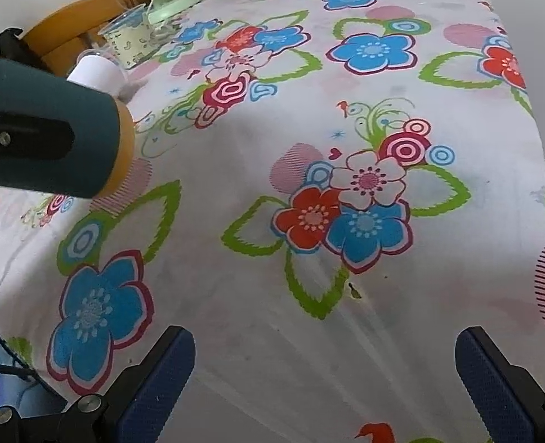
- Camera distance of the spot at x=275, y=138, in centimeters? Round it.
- approx. 23 cm
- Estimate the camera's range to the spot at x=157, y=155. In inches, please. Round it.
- approx. 10 in
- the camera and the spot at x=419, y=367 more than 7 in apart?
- no
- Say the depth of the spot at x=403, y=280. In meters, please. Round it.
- approx. 0.14 m
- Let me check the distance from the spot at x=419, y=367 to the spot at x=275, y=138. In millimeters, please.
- approx. 165 mm
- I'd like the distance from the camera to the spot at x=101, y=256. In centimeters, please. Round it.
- approx. 21 cm
